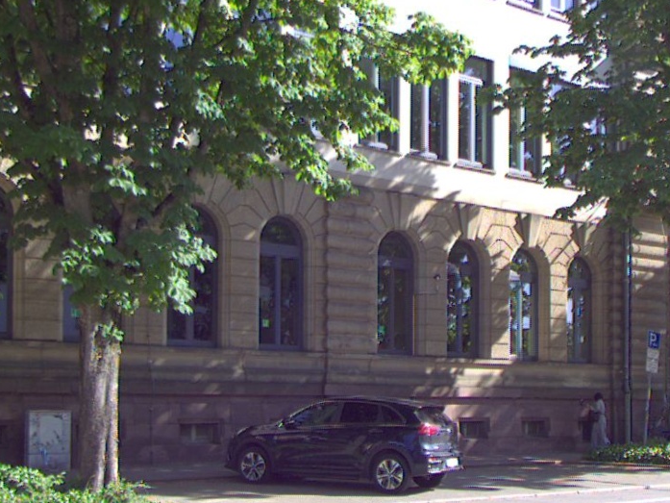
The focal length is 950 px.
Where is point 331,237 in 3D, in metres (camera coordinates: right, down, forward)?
(-0.09, -0.30, 22.16)

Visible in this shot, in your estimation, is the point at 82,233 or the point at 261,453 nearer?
the point at 82,233

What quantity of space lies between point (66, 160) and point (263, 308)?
463 inches

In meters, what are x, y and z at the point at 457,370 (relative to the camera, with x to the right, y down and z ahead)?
(3.14, 2.93, 24.21)

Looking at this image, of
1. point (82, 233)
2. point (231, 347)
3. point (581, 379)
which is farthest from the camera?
point (581, 379)

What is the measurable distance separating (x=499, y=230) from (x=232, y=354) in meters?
8.74

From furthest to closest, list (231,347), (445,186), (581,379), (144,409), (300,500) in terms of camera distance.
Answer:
(581,379) > (445,186) > (231,347) > (144,409) > (300,500)

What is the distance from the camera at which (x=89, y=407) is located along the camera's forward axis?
41.6ft

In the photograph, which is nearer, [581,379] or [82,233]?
[82,233]

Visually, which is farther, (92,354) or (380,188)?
(380,188)

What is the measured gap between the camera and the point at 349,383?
21.7 m

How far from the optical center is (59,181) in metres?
12.6

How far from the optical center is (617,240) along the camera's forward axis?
2802cm

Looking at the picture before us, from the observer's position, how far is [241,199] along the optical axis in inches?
833

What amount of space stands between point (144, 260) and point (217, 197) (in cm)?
778

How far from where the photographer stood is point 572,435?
26121 millimetres

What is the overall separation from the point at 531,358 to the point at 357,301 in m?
6.09

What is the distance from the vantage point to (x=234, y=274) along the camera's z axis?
818 inches

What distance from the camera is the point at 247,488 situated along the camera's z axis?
48.9ft

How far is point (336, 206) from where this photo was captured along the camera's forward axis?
73.4 ft

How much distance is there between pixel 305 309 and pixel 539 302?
7.80 meters

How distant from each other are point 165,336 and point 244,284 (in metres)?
2.10

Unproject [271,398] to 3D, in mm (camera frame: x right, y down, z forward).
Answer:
(-1407, 3128, 20791)
